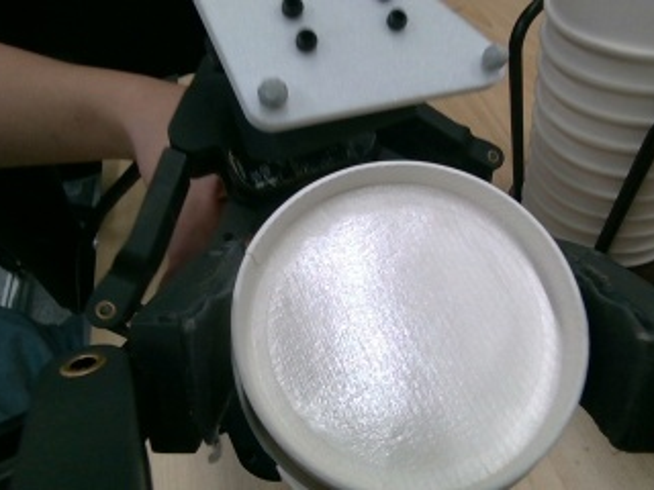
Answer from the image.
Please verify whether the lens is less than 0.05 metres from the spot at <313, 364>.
No.

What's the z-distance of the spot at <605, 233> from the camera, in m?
About 0.204 metres.

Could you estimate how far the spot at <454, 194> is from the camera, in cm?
About 8.7 centimetres.

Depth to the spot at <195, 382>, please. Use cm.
About 7.0 centimetres.

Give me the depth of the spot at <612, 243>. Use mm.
About 214 millimetres.

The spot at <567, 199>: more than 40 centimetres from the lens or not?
No.

